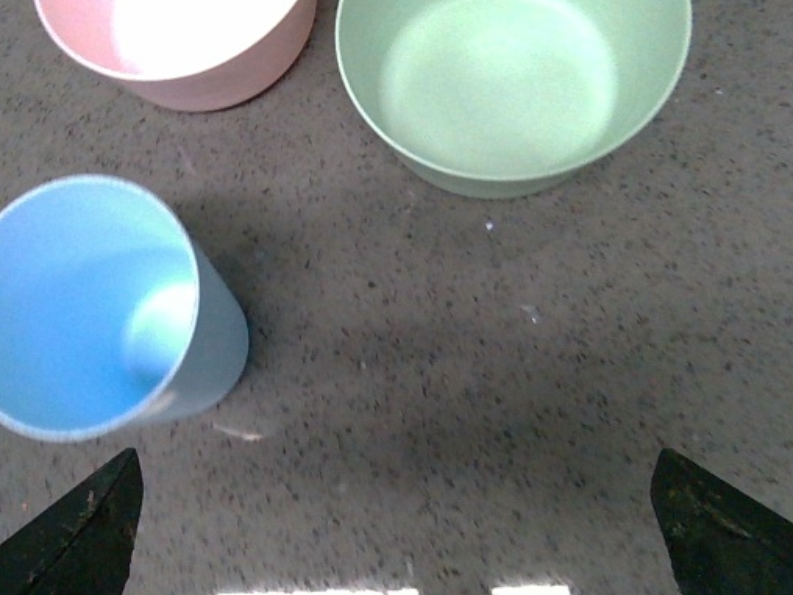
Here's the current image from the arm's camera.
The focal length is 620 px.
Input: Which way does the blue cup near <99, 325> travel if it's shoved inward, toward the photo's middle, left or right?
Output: right
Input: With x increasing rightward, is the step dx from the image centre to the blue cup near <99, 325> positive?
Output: no
